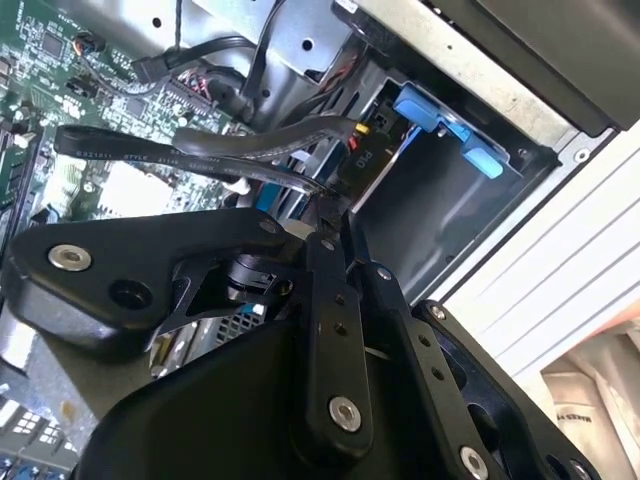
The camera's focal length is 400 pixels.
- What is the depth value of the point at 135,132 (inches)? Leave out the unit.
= 11
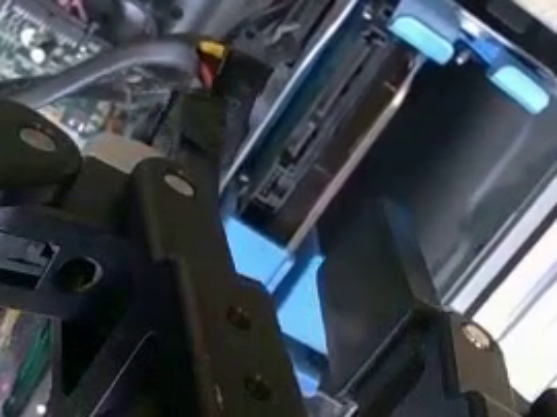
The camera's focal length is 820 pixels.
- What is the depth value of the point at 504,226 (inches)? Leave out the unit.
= 9
